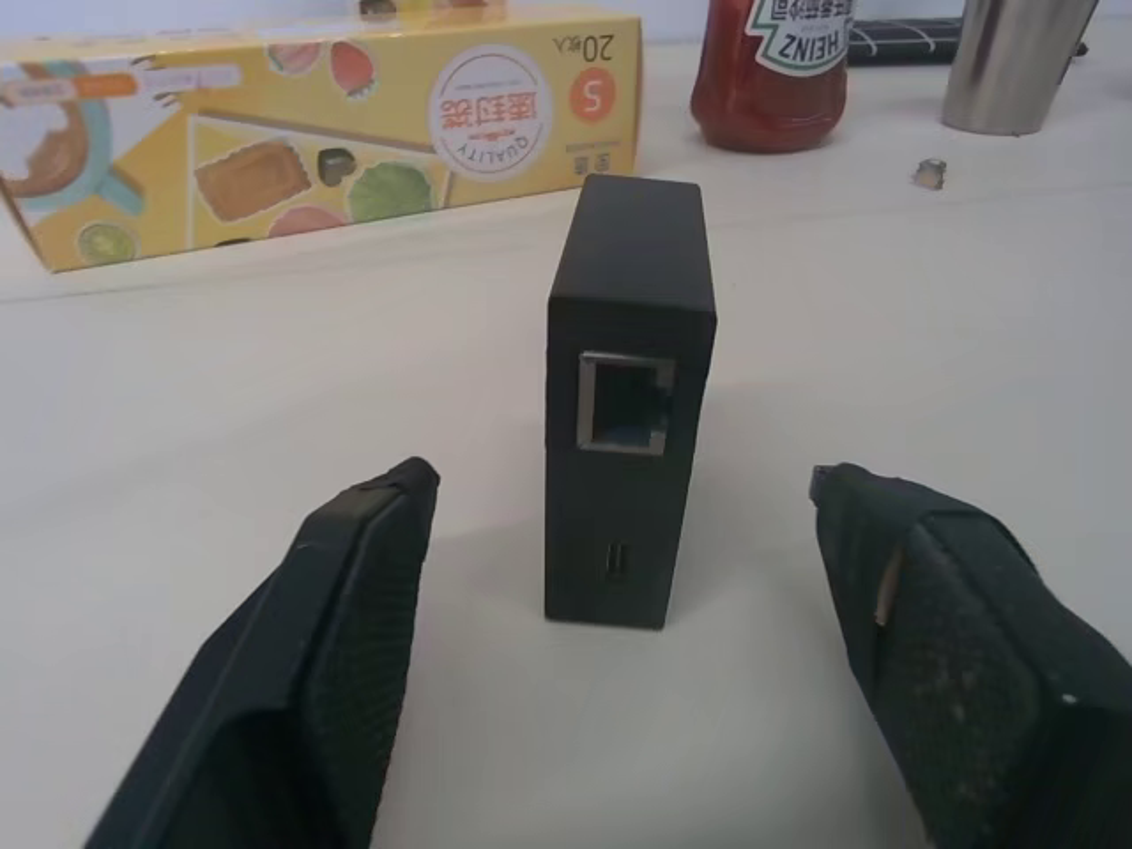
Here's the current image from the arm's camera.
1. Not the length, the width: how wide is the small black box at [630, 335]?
1.8 centimeters
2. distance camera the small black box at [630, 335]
8.0 centimeters
